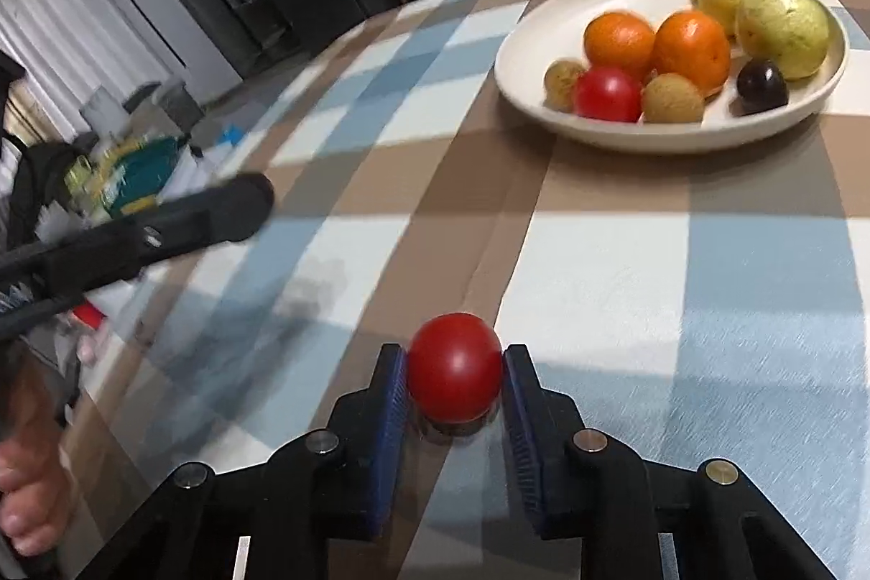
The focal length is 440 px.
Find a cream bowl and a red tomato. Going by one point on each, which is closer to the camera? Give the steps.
Cream bowl: at (525, 71), depth ≈ 23.1 cm
Red tomato: at (453, 379), depth ≈ 10.8 cm
Depths: 10.8 < 23.1
Closer to the camera: red tomato
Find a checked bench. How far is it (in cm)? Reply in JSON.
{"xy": [754, 256], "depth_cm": 12.4}
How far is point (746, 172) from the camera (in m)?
0.14
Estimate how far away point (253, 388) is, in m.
0.19
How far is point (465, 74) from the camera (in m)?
0.30
